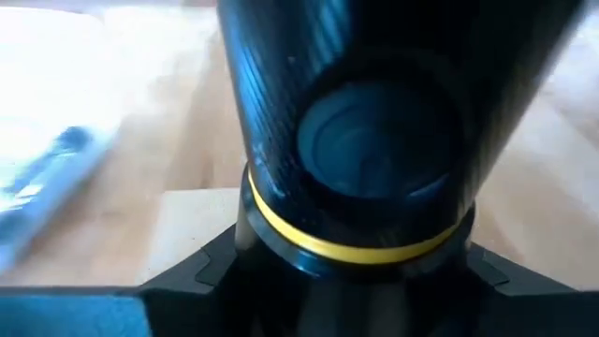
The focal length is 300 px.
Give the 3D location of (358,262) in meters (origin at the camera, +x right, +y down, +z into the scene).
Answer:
(0.011, 0.018, 0.059)

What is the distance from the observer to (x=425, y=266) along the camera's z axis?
6.0 cm

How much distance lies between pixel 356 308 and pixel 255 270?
0.023 m

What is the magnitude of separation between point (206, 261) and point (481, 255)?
6.4 centimetres

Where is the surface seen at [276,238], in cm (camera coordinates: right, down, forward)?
(-0.5, 1.4, 6.1)

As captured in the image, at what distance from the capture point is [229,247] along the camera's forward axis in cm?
7.5

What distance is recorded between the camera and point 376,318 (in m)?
0.063

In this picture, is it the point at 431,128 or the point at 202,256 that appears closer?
the point at 431,128

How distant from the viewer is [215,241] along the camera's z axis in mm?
79

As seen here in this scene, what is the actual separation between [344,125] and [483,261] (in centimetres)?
4.9

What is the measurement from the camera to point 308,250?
0.196ft

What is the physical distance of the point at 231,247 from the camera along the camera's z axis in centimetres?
7.5

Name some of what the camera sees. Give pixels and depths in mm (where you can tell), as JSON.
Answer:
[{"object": "yellow ring", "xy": [357, 254]}, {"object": "tube", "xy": [360, 140], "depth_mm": 48}]

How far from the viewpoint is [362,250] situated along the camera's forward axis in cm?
5.8

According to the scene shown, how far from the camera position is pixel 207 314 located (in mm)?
56

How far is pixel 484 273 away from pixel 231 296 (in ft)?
0.179
